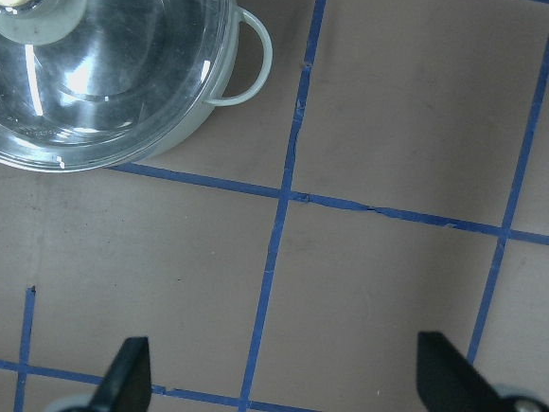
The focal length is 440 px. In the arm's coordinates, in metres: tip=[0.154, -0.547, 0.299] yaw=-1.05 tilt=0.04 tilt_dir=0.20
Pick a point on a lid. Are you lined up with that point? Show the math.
Lid: at (122, 80)
Where the gripper would land: (256, 220)
Offset right in the image: about -0.112 m
Offset up in the image: about 0.133 m
Image right, in the arm's axes = (cos(yaw), sin(yaw)) = (cos(-1.05), sin(-1.05)) = (0.498, -0.867)
Image up, in the arm's axes = (-sin(yaw), cos(yaw)) = (0.867, 0.498)
Move = offset right * image right + offset up * image up = -0.112 * (0.498, -0.867) + 0.133 * (0.867, 0.498) = (0.060, 0.163) m
Target = tip + move = (0.154, -0.547) + (0.060, 0.163) = (0.214, -0.384) m
Length of the move = sqrt(0.060^2 + 0.163^2) = 0.174 m
Lined up (within 0.02 m)? 0.174 >= 0.02, so no
